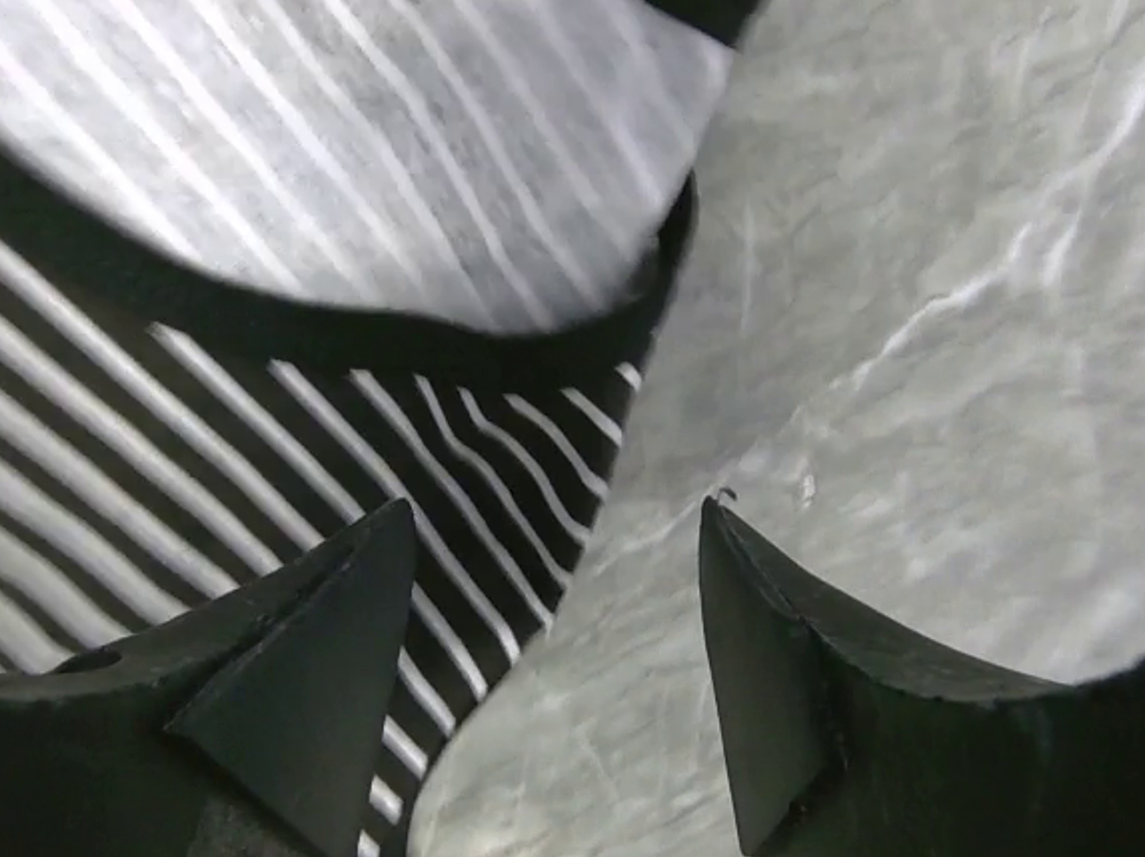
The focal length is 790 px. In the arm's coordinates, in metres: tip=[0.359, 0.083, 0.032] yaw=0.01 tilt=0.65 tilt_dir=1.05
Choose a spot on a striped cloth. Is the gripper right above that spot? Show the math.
Striped cloth: pixel (190, 368)
Spot straight below the gripper: (523, 484)
Error right in the picture ≈ -0.061 m
Error up in the picture ≈ 0.031 m
Picture right, in the arm's axes = (cos(yaw), sin(yaw)) = (cos(0.01), sin(0.01)) = (1.000, 0.010)
Picture up, in the arm's axes = (-sin(yaw), cos(yaw)) = (-0.010, 1.000)
Move = error right × picture right + error up × picture up = -0.061 × (1.000, 0.010) + 0.031 × (-0.010, 1.000) = (-0.061, 0.030) m
Goal = tip + move = (0.359, 0.083) + (-0.061, 0.030) = (0.298, 0.113) m
Distance to move = √((-0.061)² + 0.030²) = 0.068 m
Lined up (within 0.02 m)? 0.068 ≥ 0.02, so no
